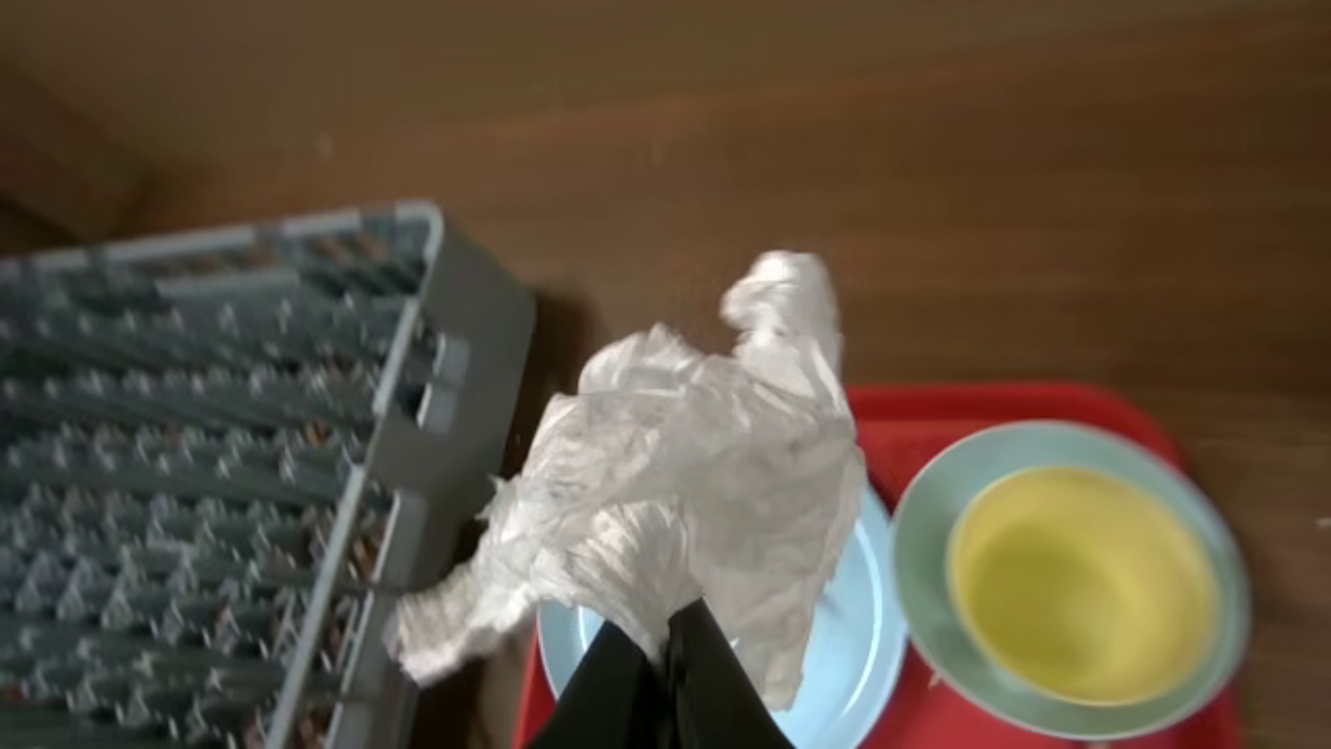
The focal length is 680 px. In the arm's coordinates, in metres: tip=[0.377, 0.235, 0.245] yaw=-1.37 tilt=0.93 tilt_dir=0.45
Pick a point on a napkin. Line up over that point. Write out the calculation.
Napkin: pixel (697, 469)
Going straight down, the gripper lands at: (833, 681)
Offset right in the image ≈ 0.002 m
Offset up in the image ≈ 0.027 m
Image right, in the arm's axes = (cos(yaw), sin(yaw)) = (cos(-1.37), sin(-1.37)) = (0.199, -0.980)
Image up, in the arm's axes = (-sin(yaw), cos(yaw)) = (0.980, 0.199)
Move = offset right * image right + offset up * image up = 0.002 * (0.199, -0.980) + 0.027 * (0.980, 0.199) = (0.027, 0.003) m
New position = tip + move = (0.377, 0.235) + (0.027, 0.003) = (0.404, 0.238) m
Distance to move = sqrt(0.027^2 + 0.003^2) = 0.027 m
Already lined up (within 0.02 m)? 0.027 >= 0.02, so no
